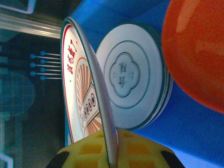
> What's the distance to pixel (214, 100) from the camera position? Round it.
12 cm
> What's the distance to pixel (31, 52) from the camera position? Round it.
57 cm
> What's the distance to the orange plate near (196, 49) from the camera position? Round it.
14 cm
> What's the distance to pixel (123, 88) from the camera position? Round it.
23 cm
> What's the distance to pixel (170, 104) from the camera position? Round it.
19 cm
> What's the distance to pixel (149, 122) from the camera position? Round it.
20 cm
